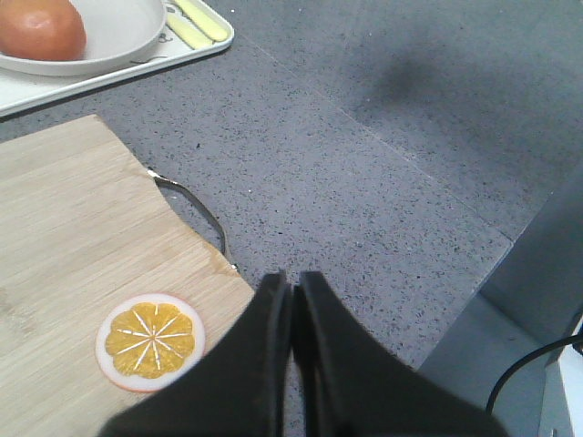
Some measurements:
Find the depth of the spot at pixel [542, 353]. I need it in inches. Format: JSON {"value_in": 16.6}
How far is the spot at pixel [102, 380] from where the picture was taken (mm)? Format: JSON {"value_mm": 238}
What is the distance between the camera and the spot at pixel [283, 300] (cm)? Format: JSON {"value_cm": 10.8}
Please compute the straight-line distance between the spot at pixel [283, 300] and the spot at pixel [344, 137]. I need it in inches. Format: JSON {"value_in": 13.5}
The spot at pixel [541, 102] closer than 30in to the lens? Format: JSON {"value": true}
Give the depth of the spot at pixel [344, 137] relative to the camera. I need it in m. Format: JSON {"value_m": 0.436}
